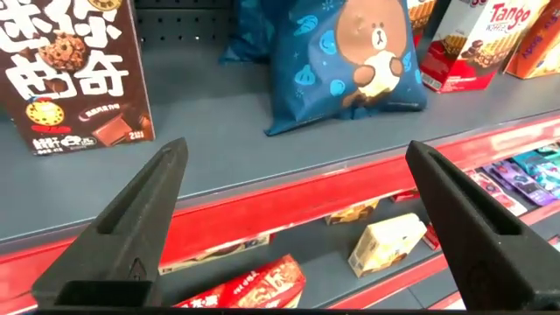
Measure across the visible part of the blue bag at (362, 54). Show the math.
Real span ~ 15.5 cm
Opposite edges: (271, 69), (413, 46)
Span in the image = sqrt((413 - 271)**2 + (69 - 46)**2) = 144 px
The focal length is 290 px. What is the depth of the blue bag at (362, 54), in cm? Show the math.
Distance = focal length * real span / span in the image = 290 * 15.5 / 144 = 31.2 cm
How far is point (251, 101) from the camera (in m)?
0.34
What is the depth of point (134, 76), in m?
0.22
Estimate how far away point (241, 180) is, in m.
0.24
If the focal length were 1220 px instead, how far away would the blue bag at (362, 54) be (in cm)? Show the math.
Distance = focal length * real span / span in the image = 1220 * 15.5 / 144 = 131.3 cm
